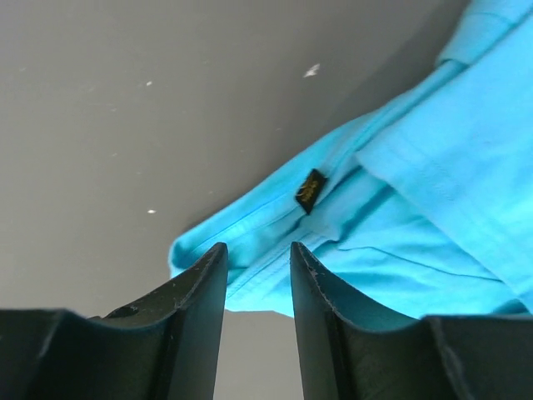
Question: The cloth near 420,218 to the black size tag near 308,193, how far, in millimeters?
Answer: About 60 mm, straight-line.

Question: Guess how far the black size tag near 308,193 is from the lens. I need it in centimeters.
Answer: 14.2 cm, roughly.

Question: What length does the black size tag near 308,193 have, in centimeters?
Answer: Maybe 1.7 cm.

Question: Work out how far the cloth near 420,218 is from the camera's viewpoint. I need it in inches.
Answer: Roughly 6.2 in from the viewpoint.

